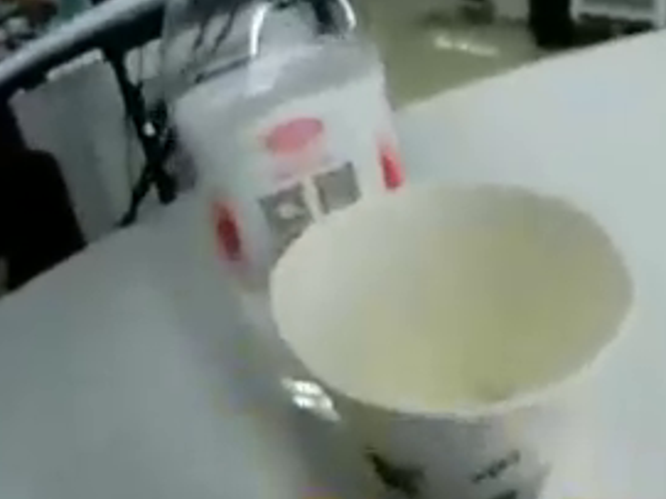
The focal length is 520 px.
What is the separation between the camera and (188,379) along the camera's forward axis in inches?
8.38

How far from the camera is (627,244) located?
213 mm

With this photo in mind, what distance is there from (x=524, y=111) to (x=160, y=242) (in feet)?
0.884

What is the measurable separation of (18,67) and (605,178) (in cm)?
35.4

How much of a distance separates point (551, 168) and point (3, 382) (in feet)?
1.110

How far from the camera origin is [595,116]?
13.04 inches

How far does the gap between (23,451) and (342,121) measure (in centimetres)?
20.8

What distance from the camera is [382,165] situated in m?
0.131

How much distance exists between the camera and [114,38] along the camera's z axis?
0.933 ft

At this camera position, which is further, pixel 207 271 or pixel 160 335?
pixel 207 271

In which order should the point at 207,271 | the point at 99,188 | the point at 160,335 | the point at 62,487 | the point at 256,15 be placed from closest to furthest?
the point at 256,15
the point at 62,487
the point at 160,335
the point at 207,271
the point at 99,188

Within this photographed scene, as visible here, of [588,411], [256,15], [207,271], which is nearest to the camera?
[256,15]

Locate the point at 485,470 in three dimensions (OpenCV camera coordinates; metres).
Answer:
(0.028, 0.043, 0.091)

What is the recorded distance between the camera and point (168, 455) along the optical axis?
0.182 m

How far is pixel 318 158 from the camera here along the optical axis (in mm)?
120

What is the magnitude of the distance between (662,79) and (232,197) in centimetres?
41.9

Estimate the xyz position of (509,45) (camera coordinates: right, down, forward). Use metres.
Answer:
(1.126, -1.390, 3.169)

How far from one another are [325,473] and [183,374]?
0.279 feet

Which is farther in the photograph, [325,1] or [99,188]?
[99,188]

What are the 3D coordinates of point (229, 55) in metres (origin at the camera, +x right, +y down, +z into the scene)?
(-0.024, -0.043, 0.110)

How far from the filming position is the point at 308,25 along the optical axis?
111 millimetres

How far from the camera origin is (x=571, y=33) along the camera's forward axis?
107.27 inches

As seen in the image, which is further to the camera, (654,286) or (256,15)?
(654,286)
